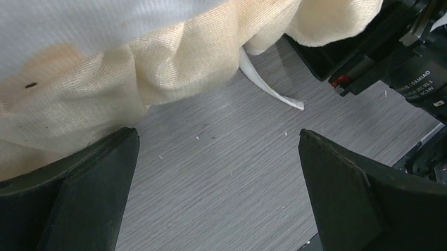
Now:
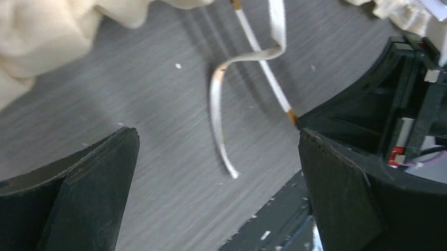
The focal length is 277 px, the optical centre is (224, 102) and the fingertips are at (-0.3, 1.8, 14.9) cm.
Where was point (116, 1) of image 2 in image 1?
[272, 27]
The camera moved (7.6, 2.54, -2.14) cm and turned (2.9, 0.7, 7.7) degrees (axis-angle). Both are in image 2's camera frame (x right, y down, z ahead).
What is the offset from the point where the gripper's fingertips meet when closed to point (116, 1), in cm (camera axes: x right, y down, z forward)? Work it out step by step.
Match in image 1: (272, 27)
Lens distortion: small
Without the rotation = (272, 27) rotated by (-2.9, -0.7, -7.7) degrees = (259, 37)
Shift in x = 259 - 116 = 143 px
Pixels from centre = 259 - 224 = 35 px
Depth = (focal length * move right - pixels from centre * move ahead) / shift = (277 * 7.6 - 35 * (-2.14)) / 143 = (2105.2 - (-74.9)) / 143 = 2180.1 / 143 = 15.2 cm
Right of the camera = (x - centre x) * depth / focal length = (116 - 224) * 15.2 / 277 = -5.9 cm
Down from the camera = (y - centre y) * depth / focal length = (1 - 102) * 15.2 / 277 = -5.5 cm
From the fingertips = (right, down, depth) - fingertips = (-5.9, -5.5, 15.2) - (-0.3, 1.8, 14.9) = (-5.6, -7.3, 0.3) cm
Between the fingers? no
